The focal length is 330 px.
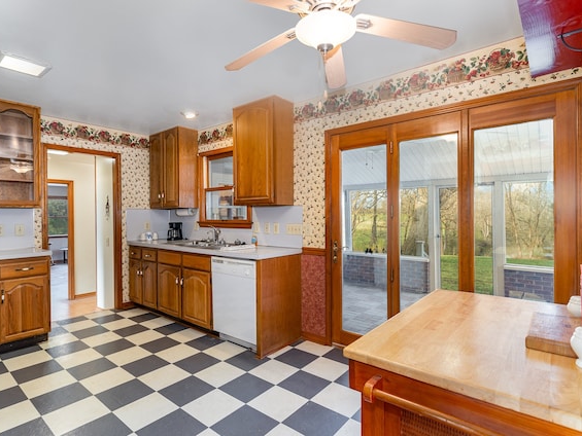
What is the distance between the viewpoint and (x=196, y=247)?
11.3ft

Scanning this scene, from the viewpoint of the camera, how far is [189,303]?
11.2 ft

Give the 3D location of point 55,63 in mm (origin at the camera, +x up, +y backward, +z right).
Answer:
(1121, -2328, -1707)

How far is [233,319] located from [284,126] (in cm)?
190

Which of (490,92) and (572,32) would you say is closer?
(572,32)

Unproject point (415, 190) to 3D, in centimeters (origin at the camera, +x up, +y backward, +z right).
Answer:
(22, -265, 99)

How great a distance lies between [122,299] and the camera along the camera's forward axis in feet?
13.8

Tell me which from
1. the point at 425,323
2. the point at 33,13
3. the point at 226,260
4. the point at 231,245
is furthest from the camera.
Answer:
the point at 231,245

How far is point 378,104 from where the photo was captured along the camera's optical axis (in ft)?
9.19

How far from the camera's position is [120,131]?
13.7 ft

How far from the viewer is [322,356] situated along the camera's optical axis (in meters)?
2.86

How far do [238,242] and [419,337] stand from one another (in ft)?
9.31

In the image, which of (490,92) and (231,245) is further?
(231,245)

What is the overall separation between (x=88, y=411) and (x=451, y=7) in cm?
319

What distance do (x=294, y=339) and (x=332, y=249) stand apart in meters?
0.96

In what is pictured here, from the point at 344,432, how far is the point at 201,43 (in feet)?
8.22

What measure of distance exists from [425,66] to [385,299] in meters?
1.89

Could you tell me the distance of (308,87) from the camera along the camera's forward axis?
9.57ft

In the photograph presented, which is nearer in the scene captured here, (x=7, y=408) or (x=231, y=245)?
(x=7, y=408)

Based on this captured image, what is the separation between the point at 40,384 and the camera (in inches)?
91.8

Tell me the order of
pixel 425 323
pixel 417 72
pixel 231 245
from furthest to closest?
pixel 231 245 > pixel 417 72 > pixel 425 323

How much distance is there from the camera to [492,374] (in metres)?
0.85

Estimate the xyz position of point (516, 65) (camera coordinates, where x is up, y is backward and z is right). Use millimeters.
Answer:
(993, -2172, 1464)
